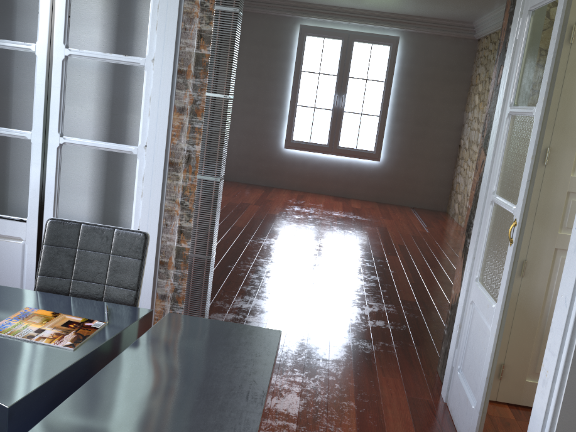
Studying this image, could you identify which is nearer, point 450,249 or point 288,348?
point 288,348

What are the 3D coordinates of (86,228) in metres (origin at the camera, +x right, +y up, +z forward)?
(-0.82, -0.05, 2.25)

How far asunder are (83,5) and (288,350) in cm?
231

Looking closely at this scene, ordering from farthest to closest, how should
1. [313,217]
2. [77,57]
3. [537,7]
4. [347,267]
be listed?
[313,217], [347,267], [77,57], [537,7]

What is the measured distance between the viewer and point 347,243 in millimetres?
6269

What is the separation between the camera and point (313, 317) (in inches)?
158

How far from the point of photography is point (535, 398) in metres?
1.93

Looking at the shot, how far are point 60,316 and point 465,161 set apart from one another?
24.3ft

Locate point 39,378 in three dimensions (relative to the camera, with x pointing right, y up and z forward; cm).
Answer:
(-70, -46, 158)

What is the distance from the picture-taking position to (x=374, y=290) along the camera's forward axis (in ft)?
15.7

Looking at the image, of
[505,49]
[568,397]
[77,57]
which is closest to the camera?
[568,397]

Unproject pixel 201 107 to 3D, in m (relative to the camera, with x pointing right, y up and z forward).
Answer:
(-0.41, 0.52, 2.65)

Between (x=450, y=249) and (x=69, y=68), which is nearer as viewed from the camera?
(x=69, y=68)

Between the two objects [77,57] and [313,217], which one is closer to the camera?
[77,57]

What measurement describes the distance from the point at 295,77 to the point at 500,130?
254 inches

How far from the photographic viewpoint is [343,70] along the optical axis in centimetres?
879

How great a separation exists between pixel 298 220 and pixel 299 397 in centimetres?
427

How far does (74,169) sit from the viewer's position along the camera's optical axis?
3149 millimetres

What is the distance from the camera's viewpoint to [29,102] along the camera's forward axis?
3.09 meters

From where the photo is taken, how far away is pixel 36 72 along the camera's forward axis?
2706 mm

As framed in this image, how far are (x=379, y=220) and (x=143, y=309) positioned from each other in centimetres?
596

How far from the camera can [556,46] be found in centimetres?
219

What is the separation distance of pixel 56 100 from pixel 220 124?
2.73ft
